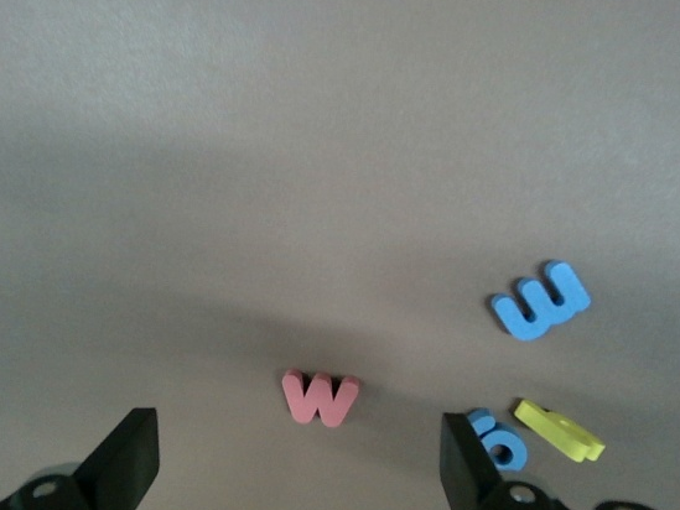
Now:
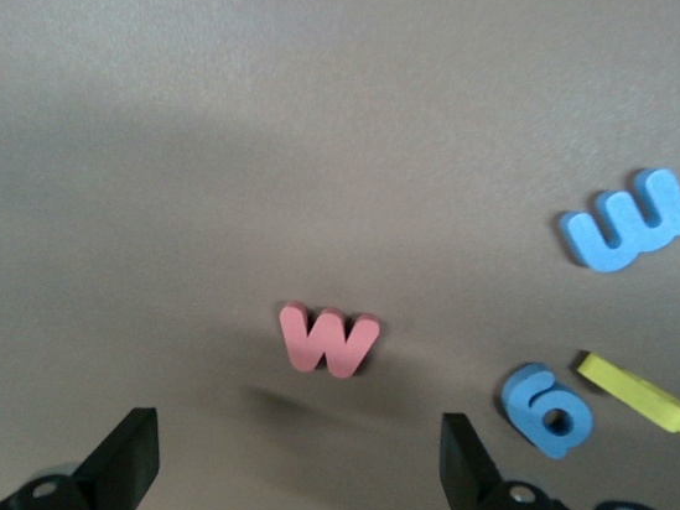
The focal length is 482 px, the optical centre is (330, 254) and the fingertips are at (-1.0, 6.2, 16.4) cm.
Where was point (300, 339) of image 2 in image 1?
[298, 399]
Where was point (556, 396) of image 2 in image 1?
[498, 435]
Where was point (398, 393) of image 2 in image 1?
[376, 436]
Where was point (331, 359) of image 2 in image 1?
[323, 413]
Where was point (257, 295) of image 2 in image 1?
[263, 364]
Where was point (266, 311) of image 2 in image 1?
[271, 376]
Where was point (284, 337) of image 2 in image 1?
[286, 398]
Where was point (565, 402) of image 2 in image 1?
[505, 439]
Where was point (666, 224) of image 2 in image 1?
[569, 303]
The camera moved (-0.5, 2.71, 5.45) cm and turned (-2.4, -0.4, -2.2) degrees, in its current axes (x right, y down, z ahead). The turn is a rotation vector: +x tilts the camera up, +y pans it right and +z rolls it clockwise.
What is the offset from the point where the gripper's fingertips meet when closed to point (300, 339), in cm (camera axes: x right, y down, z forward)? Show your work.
In image 1: (298, 399)
Lens distortion: small
Corrected for the turn = (298, 399) rotated by (2.4, 0.4, 2.2) degrees = (297, 376)
Disparity in y = 376 − 339 = 37 px
Pixels from centre = 376 − 254 = 122 px
Depth = (focal length × move down − pixels from centre × move ahead) / disparity = (482 × 2.71 − 122 × 5.45) / 37 = (1306.22 − 664.9) / 37 = 641.32 / 37 = 17.3 cm
Right of the camera = (x − centre x) × depth / focal length = (300 − 330) × 17.3 / 482 = -1.1 cm
Down from the camera = (y − centre y) × depth / focal length = (339 − 254) × 17.3 / 482 = 3.1 cm
From the fingertips = (right, down, depth) − fingertips = (-1.1, 3.1, 17.3) − (-1.0, 6.2, 16.4) = (-0.1, -3.1, 0.9) cm
Between the fingers? no
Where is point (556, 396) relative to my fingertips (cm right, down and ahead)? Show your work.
In image 1: (498, 435)
Lens distortion: small
Corrected for the turn = (498, 435) rotated by (2.4, 0.4, 2.2) degrees = (493, 419)
Disparity in x = 493 − 556 = -63 px
Pixels from centre = 493 − 330 = 163 px
Depth = (focal length × move right − pixels from centre × move ahead) / disparity = (482 × (-0.5) − 163 × 5.45) / (-63) = (-241 − 888.35) / (-63) = -1129.35 / (-63) = 17.9 cm
Right of the camera ≈ 8.5 cm
Down from the camera ≈ 5.4 cm
From the fingertips = (right, down, depth) − fingertips = (8.5, 5.4, 17.9) − (-1.0, 6.2, 16.4) = (9.5, -0.8, 1.5) cm
Between the fingers? no
